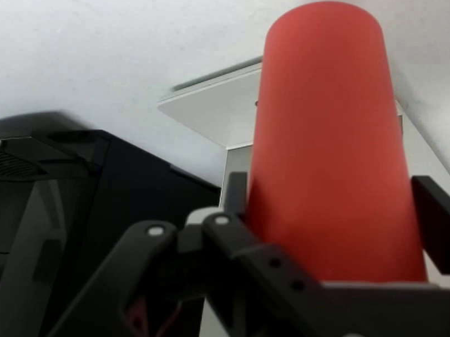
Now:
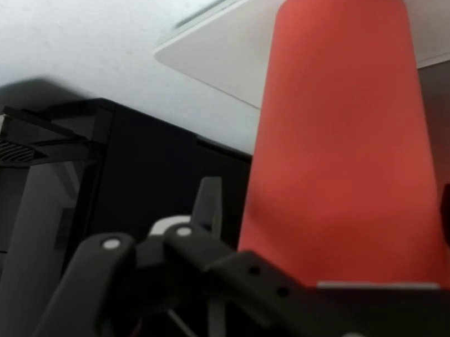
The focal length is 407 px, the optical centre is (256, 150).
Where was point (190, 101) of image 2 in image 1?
[171, 137]
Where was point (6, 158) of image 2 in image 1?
[5, 173]
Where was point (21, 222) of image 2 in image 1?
[26, 223]
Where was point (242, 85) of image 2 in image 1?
[214, 130]
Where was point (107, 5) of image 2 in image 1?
[129, 71]
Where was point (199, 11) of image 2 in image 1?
[191, 81]
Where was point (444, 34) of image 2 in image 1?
hidden
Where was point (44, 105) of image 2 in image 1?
[50, 131]
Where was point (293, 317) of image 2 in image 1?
on the gripper
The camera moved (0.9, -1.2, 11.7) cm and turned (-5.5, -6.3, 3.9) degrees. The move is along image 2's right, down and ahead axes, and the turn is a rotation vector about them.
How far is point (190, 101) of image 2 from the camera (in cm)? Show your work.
Same point in image 1: (171, 137)
Lens distortion: small
Without the rotation = (171, 137) rotated by (5.5, 6.3, -3.9) degrees = (214, 102)
Parallax in x = 214 - 190 = 24 px
Pixels from centre = 214 - 256 = -42 px
Depth = (focal length × move right - pixels from centre × move ahead) / parallax = (407 × 0.9 - (-42) × 11.7) / 24 = (366.3 - (-491.4)) / 24 = 857.7 / 24 = 35.7 cm
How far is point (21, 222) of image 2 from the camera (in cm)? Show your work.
Same point in image 1: (26, 223)
Lens distortion: small
Without the rotation = (26, 223) rotated by (5.5, 6.3, -3.9) degrees = (88, 193)
Parallax in x = 88 - 21 = 67 px
Pixels from centre = 88 - 256 = -168 px
Depth = (focal length × move right - pixels from centre × move ahead) / parallax = (407 × 0.9 - (-168) × 11.7) / 67 = (366.3 - (-1965.6)) / 67 = 2331.9 / 67 = 34.8 cm
